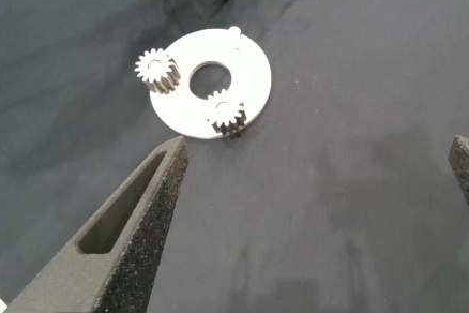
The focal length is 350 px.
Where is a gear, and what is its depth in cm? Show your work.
Location: (156, 70)
Edge pixels: (143, 55), (174, 87)
Apparent size = sqrt((174 - 143)^2 + (87 - 55)^2) = 45 px
Actual size: about 4.7 cm
Distance = focal length * actual size / apparent size = 350 * 4.7 / 45 = 36.6 cm
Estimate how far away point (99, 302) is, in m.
0.068
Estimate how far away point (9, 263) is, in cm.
35.0
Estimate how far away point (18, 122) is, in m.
0.398
